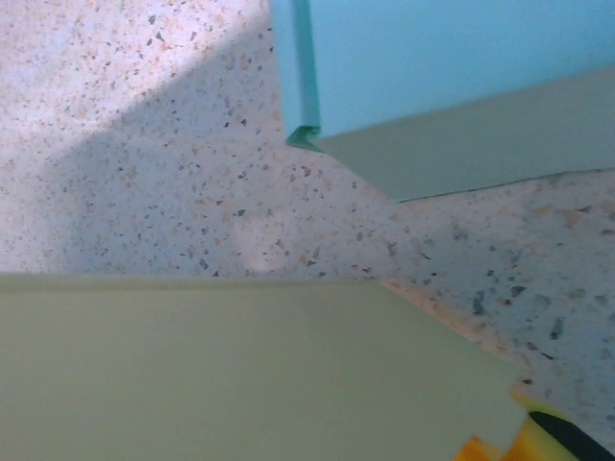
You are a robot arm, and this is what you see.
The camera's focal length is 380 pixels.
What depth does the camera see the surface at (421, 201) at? 96 mm.
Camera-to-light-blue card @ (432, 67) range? 52 mm.
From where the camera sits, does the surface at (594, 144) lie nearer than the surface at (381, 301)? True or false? True.
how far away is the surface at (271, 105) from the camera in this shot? 123 mm.
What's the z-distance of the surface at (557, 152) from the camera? 67 mm.
